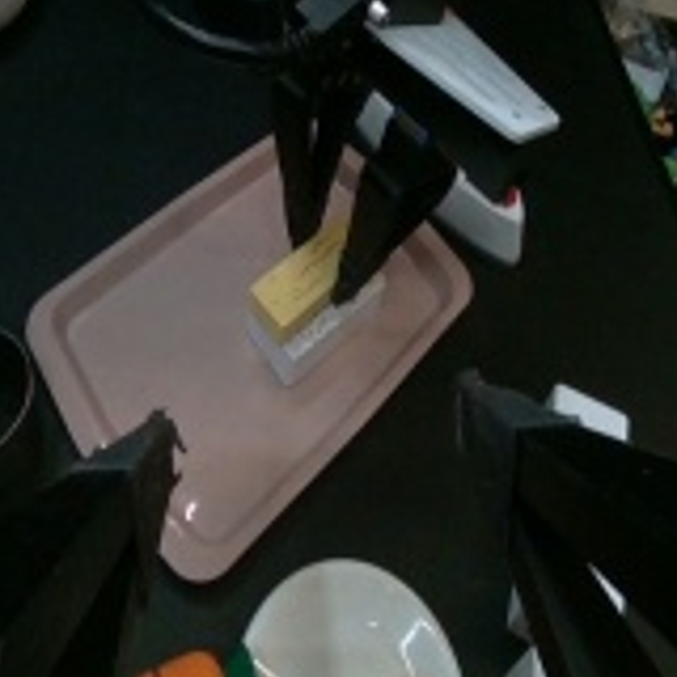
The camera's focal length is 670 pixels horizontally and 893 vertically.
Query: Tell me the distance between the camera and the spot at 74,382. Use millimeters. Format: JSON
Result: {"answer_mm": 366}
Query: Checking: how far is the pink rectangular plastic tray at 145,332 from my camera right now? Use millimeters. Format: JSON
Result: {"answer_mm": 394}
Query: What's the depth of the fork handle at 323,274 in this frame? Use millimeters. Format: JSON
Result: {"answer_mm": null}
